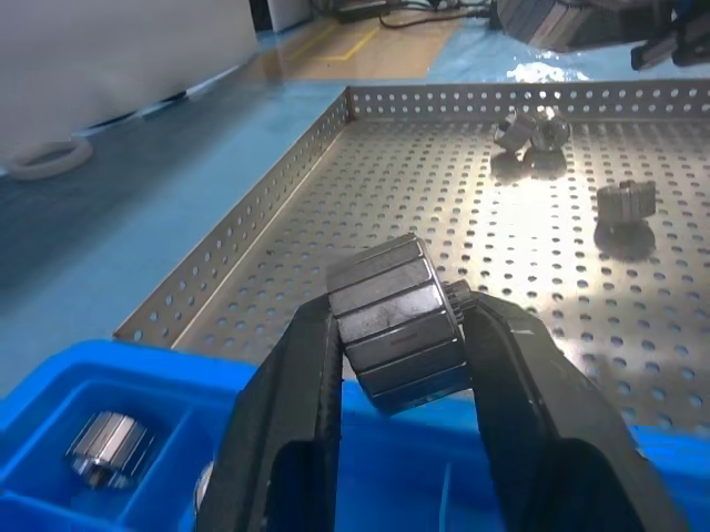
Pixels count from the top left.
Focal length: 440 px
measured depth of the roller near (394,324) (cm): 8.6
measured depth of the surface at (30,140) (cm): 53.8
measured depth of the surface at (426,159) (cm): 41.1
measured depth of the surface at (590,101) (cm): 42.4
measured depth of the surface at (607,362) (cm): 21.7
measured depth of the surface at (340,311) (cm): 8.9
